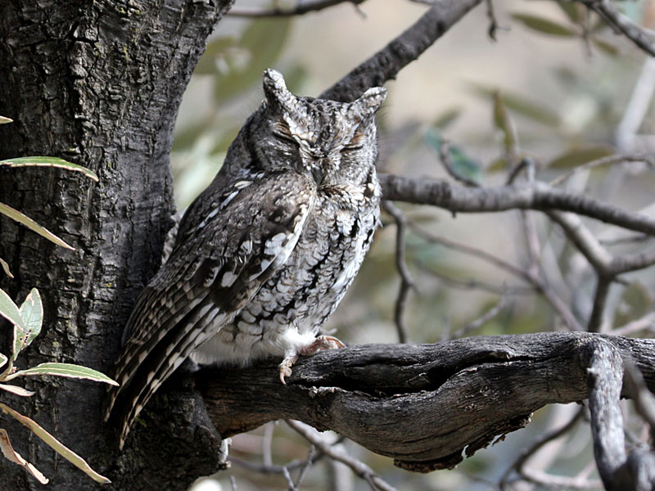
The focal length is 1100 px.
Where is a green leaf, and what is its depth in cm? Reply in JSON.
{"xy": [65, 372], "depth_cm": 43.9}
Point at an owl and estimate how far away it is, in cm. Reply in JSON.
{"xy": [259, 246], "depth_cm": 53.5}
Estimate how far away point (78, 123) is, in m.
0.497
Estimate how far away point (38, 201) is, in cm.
50.4
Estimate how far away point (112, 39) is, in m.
0.490
